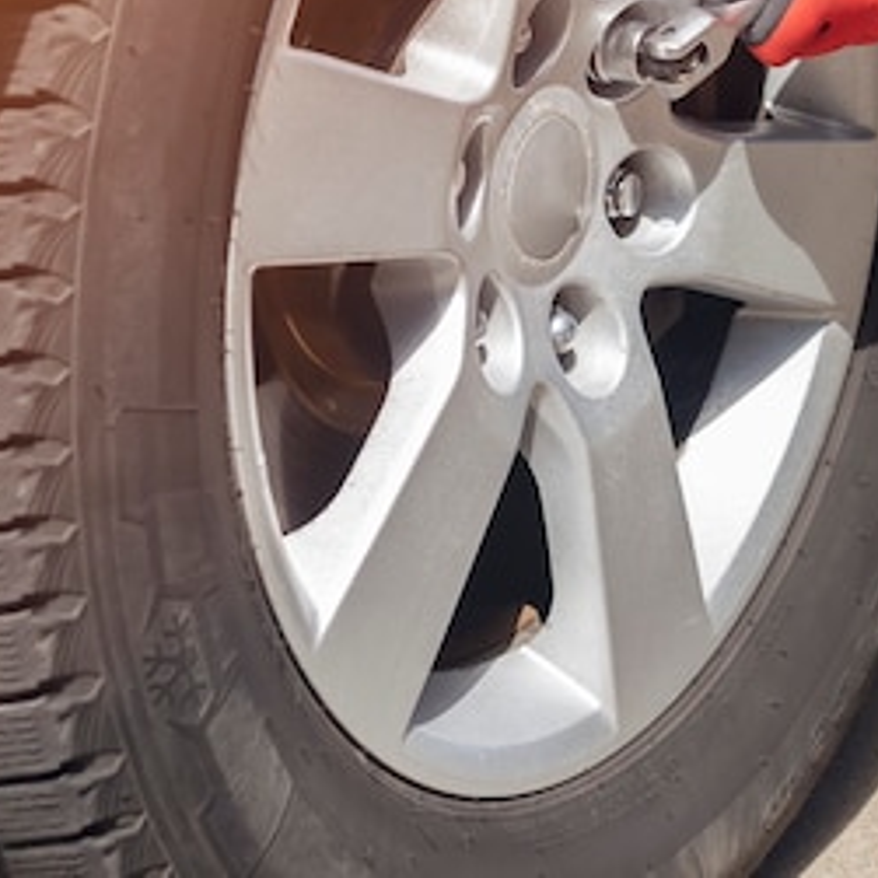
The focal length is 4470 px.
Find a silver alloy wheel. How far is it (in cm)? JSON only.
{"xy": [529, 215], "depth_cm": 180.5}
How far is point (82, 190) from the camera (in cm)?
159.6
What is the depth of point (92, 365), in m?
1.611
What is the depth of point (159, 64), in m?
1.611
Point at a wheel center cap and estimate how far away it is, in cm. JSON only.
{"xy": [543, 183], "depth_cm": 180.8}
